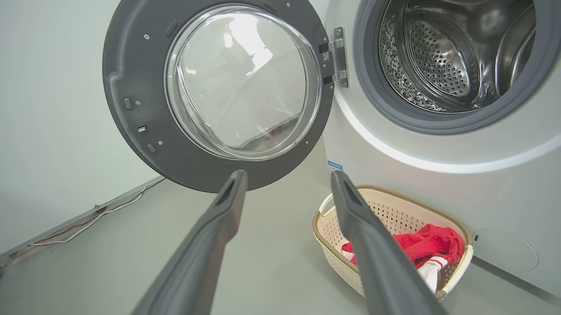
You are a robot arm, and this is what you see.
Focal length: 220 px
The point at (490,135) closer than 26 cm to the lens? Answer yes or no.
No.

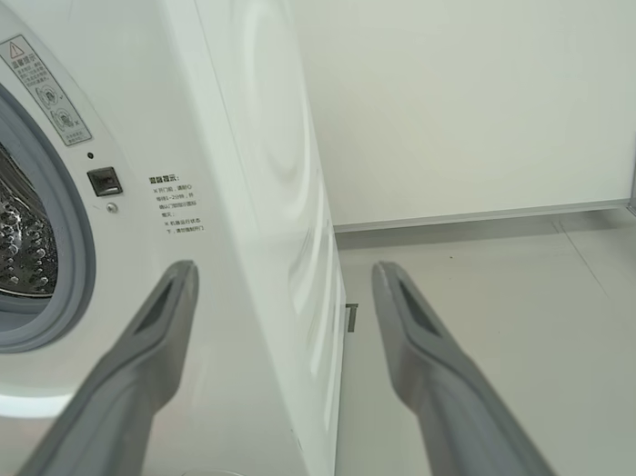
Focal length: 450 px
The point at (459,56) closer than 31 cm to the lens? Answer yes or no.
No.

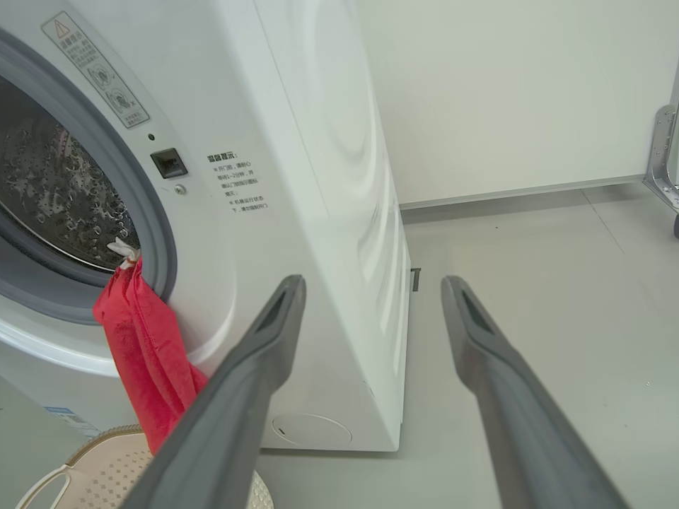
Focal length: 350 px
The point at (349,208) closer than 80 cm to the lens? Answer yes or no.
Yes.

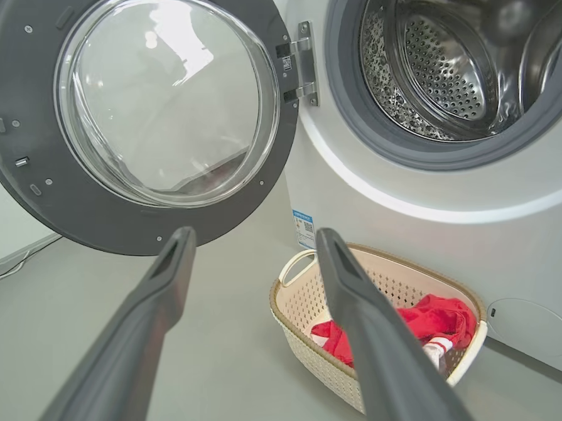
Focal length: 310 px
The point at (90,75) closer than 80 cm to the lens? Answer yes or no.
Yes.

